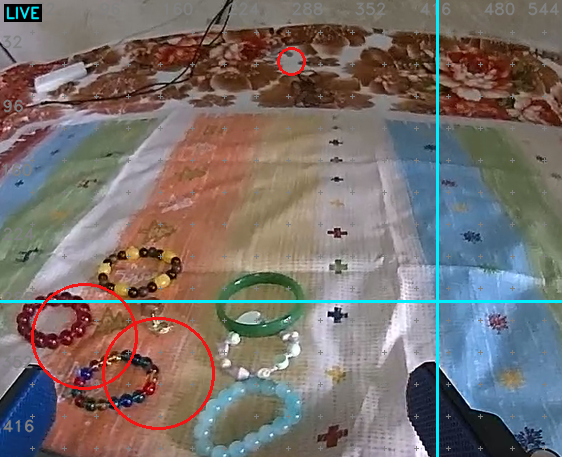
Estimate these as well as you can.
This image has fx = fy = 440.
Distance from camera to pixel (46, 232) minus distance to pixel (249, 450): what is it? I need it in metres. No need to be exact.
0.21
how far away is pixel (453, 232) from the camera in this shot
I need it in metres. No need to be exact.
0.44
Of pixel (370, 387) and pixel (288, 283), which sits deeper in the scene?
pixel (288, 283)
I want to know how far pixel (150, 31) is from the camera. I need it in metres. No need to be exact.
1.06
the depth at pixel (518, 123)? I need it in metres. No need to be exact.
0.72
